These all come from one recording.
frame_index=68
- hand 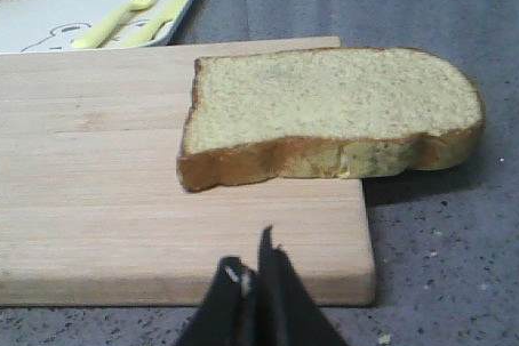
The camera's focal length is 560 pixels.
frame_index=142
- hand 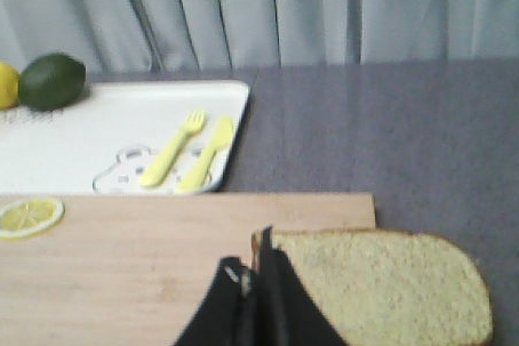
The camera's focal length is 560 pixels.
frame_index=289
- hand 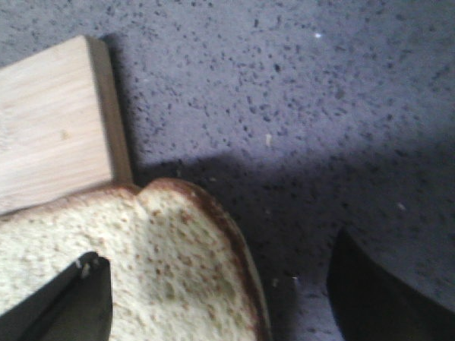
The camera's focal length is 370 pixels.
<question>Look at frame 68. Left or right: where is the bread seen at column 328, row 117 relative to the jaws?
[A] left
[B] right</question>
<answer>[B]</answer>
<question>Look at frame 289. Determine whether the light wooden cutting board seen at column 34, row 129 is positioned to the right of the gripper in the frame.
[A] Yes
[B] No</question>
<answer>[B]</answer>
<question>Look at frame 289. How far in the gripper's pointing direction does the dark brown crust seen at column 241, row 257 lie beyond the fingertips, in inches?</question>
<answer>0.8 in</answer>
